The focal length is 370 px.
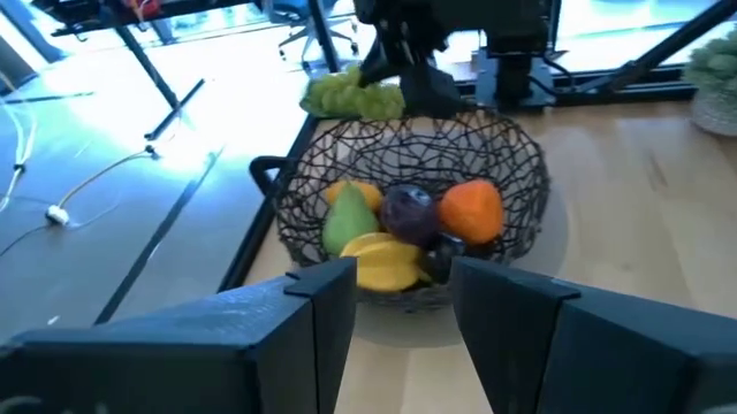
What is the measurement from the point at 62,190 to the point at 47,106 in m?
1.720

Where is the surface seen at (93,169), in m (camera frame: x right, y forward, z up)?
(-1.875, 2.488, 0.273)

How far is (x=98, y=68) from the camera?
3817 mm

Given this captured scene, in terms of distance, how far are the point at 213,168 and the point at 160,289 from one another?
0.839m

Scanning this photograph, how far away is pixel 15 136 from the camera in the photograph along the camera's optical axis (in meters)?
3.119

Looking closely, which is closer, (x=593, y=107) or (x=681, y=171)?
(x=681, y=171)

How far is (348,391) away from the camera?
0.395 metres

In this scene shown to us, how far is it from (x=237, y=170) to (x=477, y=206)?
1954mm

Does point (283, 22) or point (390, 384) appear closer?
point (390, 384)

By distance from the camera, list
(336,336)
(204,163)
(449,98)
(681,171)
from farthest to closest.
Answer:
(204,163)
(681,171)
(449,98)
(336,336)

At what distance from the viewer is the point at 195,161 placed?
91.36 inches

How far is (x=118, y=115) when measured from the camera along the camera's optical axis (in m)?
2.987

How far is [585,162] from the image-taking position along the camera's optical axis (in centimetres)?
53.0

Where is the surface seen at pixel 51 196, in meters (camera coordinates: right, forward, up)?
(-2.053, 2.359, 0.089)

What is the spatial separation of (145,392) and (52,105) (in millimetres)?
4627

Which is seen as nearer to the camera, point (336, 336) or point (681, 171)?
point (336, 336)

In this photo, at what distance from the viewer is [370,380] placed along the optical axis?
399 millimetres

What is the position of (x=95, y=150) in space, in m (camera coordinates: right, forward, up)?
(-2.007, 2.674, 0.435)

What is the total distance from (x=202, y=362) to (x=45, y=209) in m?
2.990

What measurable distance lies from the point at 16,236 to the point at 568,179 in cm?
285.5

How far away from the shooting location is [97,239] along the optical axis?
1.975m

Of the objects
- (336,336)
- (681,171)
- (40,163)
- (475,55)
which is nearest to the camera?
(336,336)

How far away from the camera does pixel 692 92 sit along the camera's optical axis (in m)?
0.553
